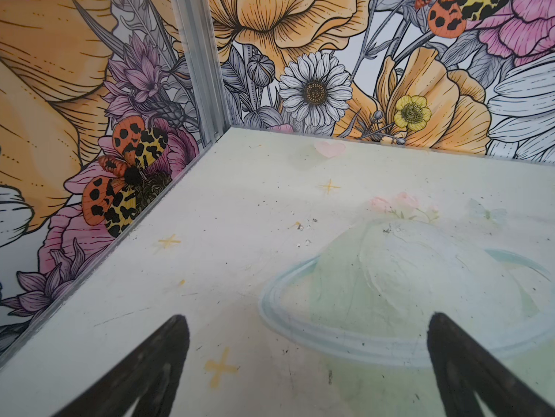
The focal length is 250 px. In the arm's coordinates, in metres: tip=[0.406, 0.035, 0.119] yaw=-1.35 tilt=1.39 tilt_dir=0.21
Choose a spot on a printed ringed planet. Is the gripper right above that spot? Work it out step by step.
Printed ringed planet: pixel (404, 293)
Going straight down, the gripper lands at: (304, 416)
Gap right in the image ≈ 0.089 m
Gap up in the image ≈ 0.078 m
Image right, in the arm's axes = (cos(yaw), sin(yaw)) = (cos(-1.35), sin(-1.35)) = (0.219, -0.976)
Image up, in the arm's axes = (-sin(yaw), cos(yaw)) = (0.976, 0.219)
Move = gap right × image right + gap up × image up = 0.089 × (0.219, -0.976) + 0.078 × (0.976, 0.219) = (0.096, -0.070) m
New position = tip + move = (0.406, 0.035) + (0.096, -0.070) = (0.502, -0.035) m
Distance to move = √(0.096² + (-0.070)²) = 0.119 m
Lined up (within 0.02 m)? 0.119 ≥ 0.02, so no
